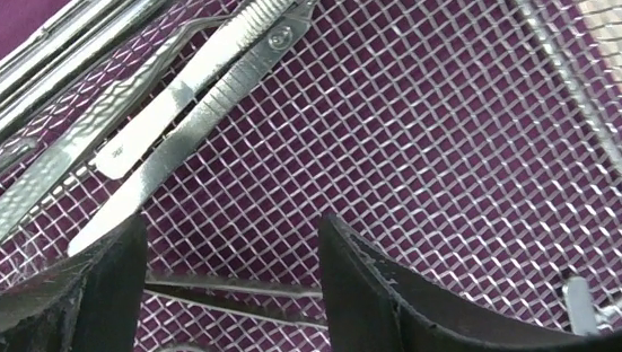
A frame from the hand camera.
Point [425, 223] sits 17.4 centimeters from the camera.
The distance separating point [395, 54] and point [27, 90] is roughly 11.1 centimeters.
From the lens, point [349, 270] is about 10.3 centimeters away.
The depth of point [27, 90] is 8.1 centimeters.
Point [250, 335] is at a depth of 17.0 centimeters.
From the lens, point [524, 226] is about 18.1 centimeters away.
